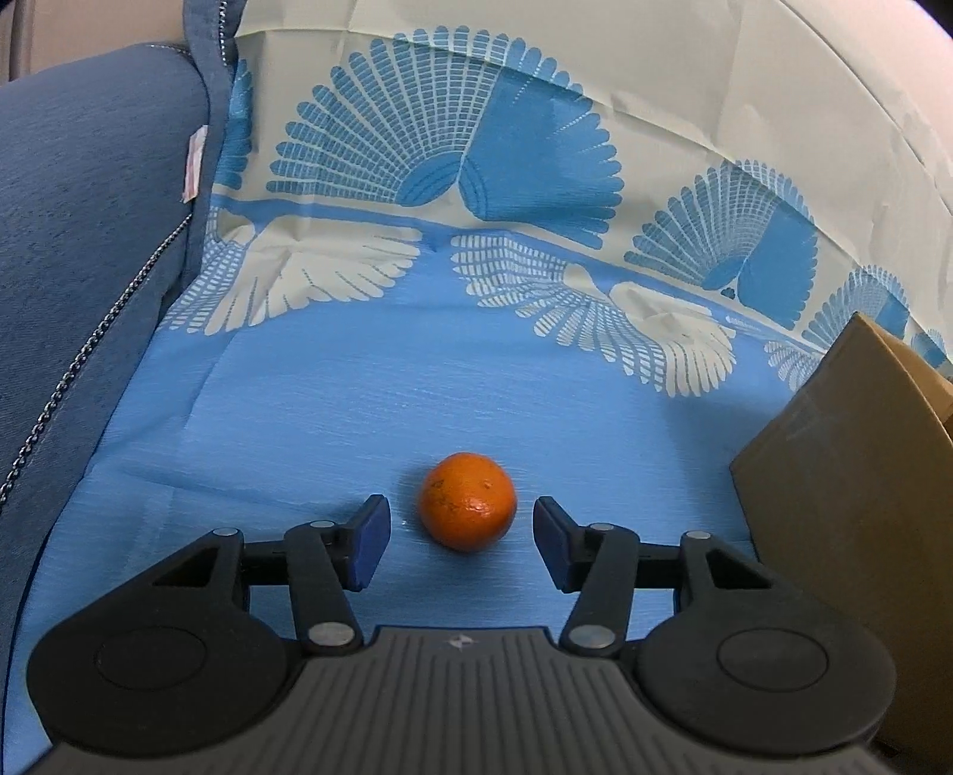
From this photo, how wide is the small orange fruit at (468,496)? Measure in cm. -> I'd estimate 3.8 centimetres.
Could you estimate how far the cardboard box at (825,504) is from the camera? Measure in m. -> Looks like 0.170 metres.
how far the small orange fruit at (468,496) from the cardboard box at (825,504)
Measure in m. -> About 0.189 metres apart.
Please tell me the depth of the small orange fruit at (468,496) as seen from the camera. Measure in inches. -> I'd say 6.4 inches.
